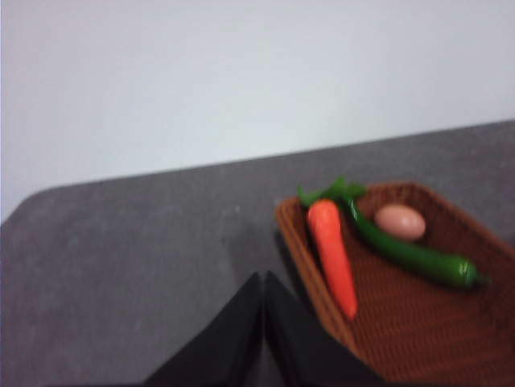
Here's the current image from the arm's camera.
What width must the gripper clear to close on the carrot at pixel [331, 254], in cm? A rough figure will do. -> 3 centimetres.
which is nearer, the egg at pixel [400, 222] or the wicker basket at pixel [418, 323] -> The wicker basket.
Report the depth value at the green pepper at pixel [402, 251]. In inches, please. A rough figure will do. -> 16 inches.
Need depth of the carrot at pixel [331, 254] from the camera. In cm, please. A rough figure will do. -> 38 centimetres.
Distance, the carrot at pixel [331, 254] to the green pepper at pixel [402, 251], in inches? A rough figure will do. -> 3 inches.
